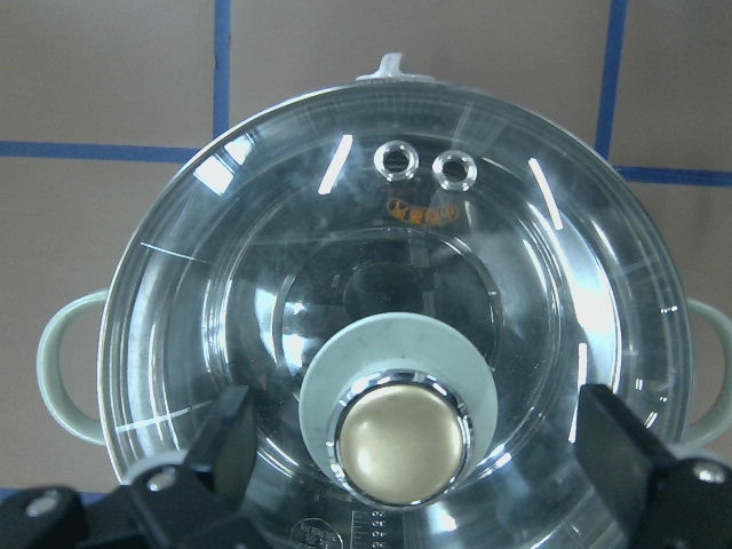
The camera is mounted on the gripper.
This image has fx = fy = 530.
### To pick up the round metal knob at x=399, y=440, how wide is it across?
Something like 1.2 inches.

### Find the distance between the round metal knob at x=399, y=440 and the camera.
Its depth is about 5.1 inches.

